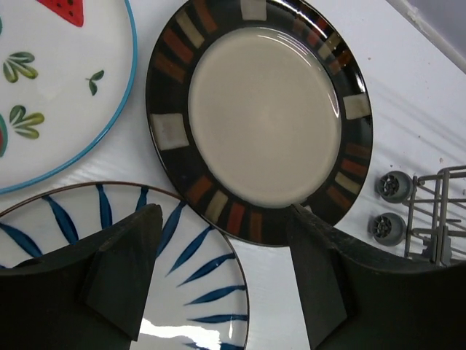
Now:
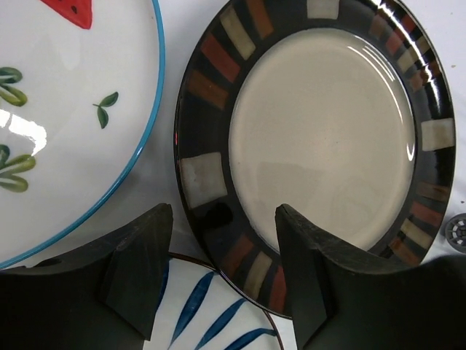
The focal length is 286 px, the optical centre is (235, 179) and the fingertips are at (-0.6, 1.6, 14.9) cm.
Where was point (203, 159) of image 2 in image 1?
[169, 117]
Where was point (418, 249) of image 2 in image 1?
[349, 194]
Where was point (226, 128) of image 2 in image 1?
[185, 97]
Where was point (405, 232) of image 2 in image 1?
[338, 182]
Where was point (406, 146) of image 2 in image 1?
[333, 115]
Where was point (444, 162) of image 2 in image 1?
[364, 127]
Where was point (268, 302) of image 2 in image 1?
[226, 227]
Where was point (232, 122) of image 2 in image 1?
[190, 93]
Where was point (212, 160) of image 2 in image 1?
[175, 118]
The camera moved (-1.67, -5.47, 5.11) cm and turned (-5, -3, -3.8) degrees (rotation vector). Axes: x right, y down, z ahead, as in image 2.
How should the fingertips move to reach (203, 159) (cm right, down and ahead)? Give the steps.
Match in image 1: (169, 117)
Lens distortion: small
With the camera's turn undone = (169, 117) rotated by (5, 3, 3.8) degrees = (188, 87)
Shift in y = 87 - 159 = -72 px
Pixels from centre = 87 - 179 = -92 px
Depth = (focal length * move down - pixels from centre * move ahead) / shift = (286 * (-5.47) - (-92) * 5.11) / (-72) = (-1564.42 - (-470.12)) / (-72) = -1094.3 / (-72) = 15.2 cm
Right of the camera = (x - centre x) * depth / focal length = (203 - 235) * 15.2 / 286 = -1.7 cm
Down from the camera = (y - centre y) * depth / focal length = (159 - 179) * 15.2 / 286 = -1.1 cm
Offset = (right, down, depth) - fingertips = (-1.7, -1.1, 15.2) - (-0.6, 1.6, 14.9) = (-1.1, -2.7, 0.3) cm
Would the fingertips close on that exact spot? no
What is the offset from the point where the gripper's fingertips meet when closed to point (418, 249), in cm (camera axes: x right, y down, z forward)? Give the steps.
Match in image 1: (349, 194)
Lens distortion: small
With the camera's turn undone = (349, 194) rotated by (5, 3, 3.8) degrees = (366, 177)
Shift in y = 177 - 249 = -72 px
Pixels from centre = 177 - 179 = -2 px
Depth = (focal length * move down - pixels from centre * move ahead) / shift = (286 * (-5.47) - (-2) * 5.11) / (-72) = (-1564.42 - (-10.22)) / (-72) = -1554.2 / (-72) = 21.6 cm
Right of the camera ~ 14.1 cm
Down from the camera ~ 5.3 cm
Offset = (right, down, depth) - fingertips = (14.1, 5.3, 21.6) - (-0.6, 1.6, 14.9) = (14.7, 3.7, 6.7) cm
Would the fingertips close on that exact spot? no
